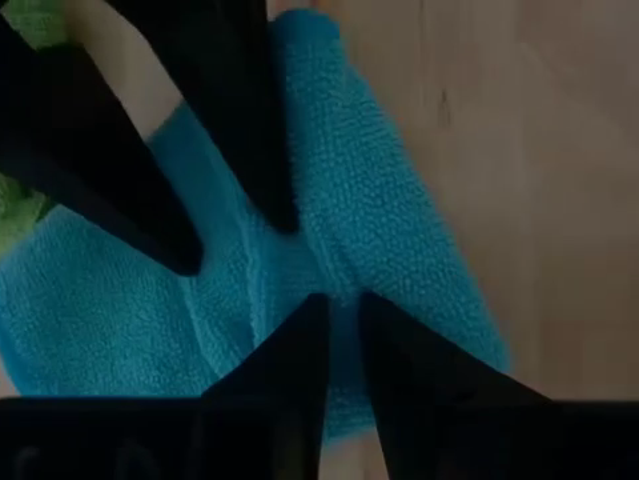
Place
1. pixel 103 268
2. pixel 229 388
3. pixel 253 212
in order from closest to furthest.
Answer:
pixel 229 388 < pixel 253 212 < pixel 103 268

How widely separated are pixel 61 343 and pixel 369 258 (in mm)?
108

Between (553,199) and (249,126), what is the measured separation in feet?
0.25

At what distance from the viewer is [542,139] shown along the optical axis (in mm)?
107

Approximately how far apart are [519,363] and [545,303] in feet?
0.05

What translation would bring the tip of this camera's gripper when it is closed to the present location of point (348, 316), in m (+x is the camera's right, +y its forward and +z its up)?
(-0.001, 0.002, 0.000)

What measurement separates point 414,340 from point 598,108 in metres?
0.07

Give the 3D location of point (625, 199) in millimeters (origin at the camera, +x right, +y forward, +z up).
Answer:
(70, 100, 9)

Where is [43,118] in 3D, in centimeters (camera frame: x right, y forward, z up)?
(-6.9, 10.6, 3.1)

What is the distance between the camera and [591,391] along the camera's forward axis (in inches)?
3.93

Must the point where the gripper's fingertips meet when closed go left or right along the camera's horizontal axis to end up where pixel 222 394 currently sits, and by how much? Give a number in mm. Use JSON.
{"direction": "left", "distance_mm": 22}

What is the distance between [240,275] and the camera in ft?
0.41

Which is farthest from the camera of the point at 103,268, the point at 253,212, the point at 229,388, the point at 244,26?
the point at 103,268

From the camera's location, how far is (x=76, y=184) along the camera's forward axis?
10.8 centimetres

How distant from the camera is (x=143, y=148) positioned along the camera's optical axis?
0.425ft

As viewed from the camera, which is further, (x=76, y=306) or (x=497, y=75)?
(x=76, y=306)

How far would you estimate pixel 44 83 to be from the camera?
111 millimetres

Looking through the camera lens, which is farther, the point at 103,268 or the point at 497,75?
the point at 103,268

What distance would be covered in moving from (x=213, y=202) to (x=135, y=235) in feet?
0.08

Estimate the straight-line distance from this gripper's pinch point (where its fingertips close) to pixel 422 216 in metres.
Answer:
0.03

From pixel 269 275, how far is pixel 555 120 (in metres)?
0.08

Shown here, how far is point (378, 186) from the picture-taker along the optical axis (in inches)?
4.44

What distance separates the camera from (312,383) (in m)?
0.07

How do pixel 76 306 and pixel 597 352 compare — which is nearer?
pixel 597 352

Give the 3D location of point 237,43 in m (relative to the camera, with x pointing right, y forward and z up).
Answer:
(-0.018, 0.094, 0.043)

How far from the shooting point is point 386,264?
0.11 metres

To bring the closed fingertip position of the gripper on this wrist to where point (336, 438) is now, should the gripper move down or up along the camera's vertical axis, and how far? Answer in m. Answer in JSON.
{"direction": "down", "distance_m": 0.033}
